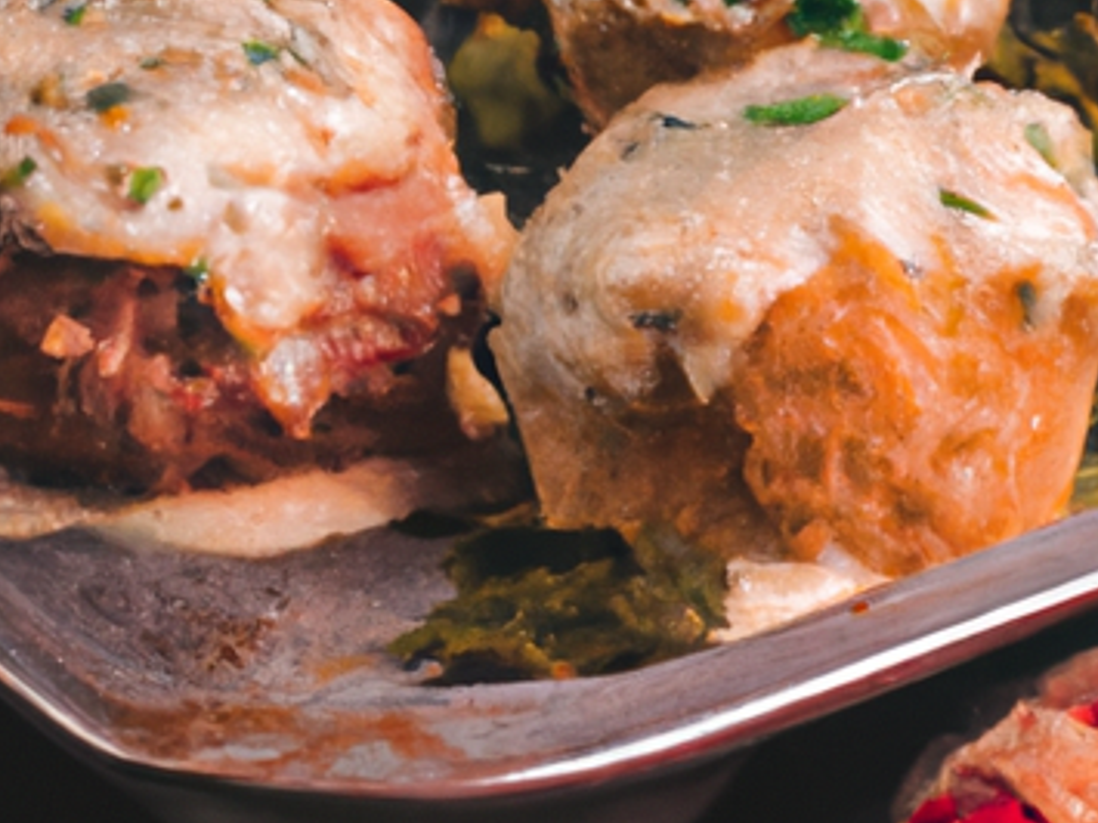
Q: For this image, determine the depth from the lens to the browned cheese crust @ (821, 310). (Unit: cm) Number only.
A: 21.7
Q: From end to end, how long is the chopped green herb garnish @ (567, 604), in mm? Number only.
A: 28
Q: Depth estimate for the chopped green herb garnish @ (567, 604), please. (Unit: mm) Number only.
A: 217
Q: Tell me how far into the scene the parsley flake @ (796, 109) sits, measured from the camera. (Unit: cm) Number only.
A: 23.1
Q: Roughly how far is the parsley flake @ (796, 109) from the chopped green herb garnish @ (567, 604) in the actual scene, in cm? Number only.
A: 4.7
